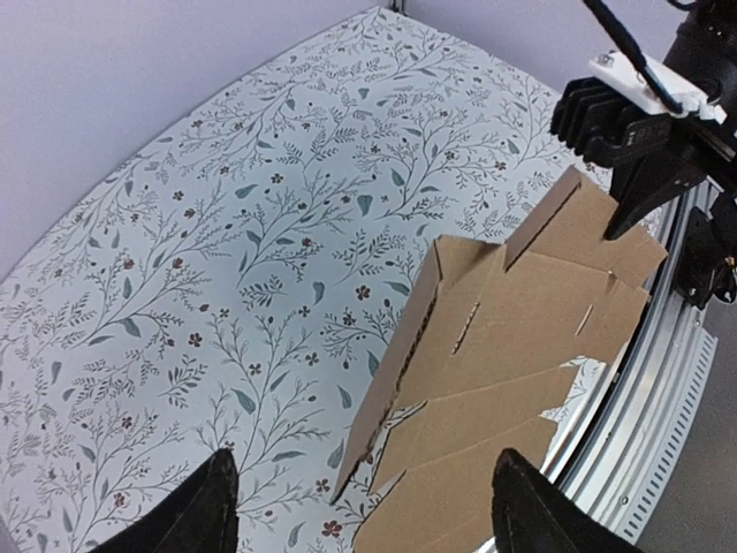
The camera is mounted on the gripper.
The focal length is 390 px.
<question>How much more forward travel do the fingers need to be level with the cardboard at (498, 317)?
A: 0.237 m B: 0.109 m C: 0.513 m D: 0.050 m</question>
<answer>B</answer>
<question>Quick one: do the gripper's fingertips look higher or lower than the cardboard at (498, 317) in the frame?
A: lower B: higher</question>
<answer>A</answer>
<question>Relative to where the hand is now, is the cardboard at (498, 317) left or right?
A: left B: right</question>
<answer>B</answer>
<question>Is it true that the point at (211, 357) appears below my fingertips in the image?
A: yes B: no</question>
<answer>B</answer>
